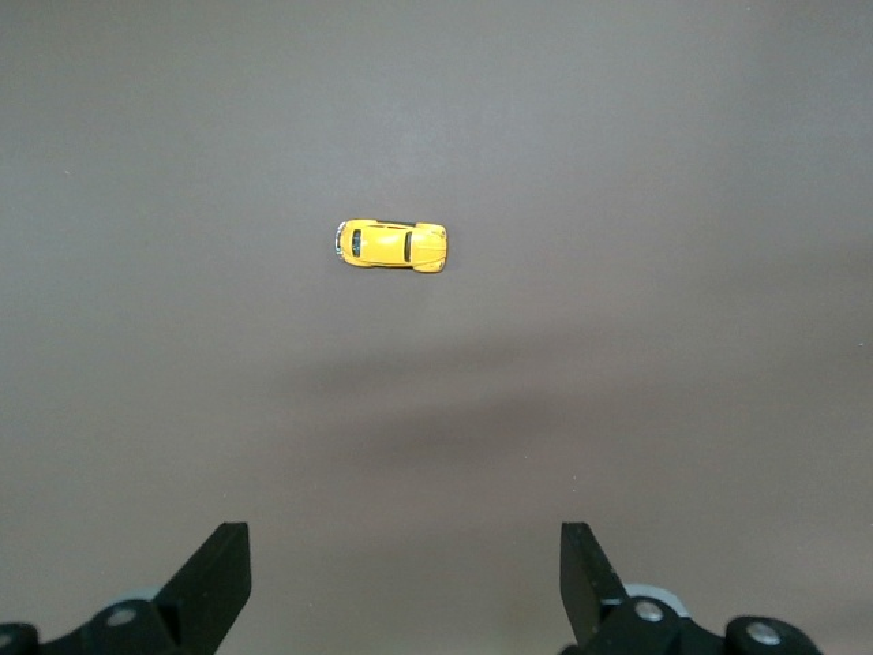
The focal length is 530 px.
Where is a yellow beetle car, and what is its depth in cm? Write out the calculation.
Location: (392, 246)
Edges: (335, 242), (448, 249)
Size in pixels = sqrt((448 - 335)^2 + (249 - 242)^2) = 113 px
Real size: about 11.1 cm
Distance = focal length * real size / size in pixels = 530 * 11.1 / 113 = 52.1 cm
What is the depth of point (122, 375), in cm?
56.1
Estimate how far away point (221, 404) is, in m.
0.569
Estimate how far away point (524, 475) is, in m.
0.590
